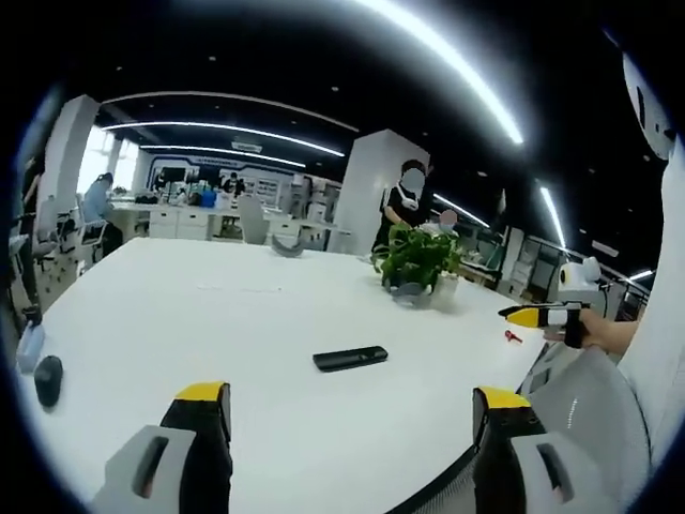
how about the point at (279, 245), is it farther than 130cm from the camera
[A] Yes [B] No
B
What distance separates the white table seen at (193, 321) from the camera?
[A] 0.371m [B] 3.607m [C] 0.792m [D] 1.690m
A
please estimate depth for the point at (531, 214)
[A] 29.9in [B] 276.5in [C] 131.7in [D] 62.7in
C
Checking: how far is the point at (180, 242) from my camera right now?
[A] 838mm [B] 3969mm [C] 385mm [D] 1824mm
A
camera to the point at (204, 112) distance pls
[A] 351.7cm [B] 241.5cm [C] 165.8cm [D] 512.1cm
B
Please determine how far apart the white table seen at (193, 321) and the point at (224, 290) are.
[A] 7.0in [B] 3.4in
A
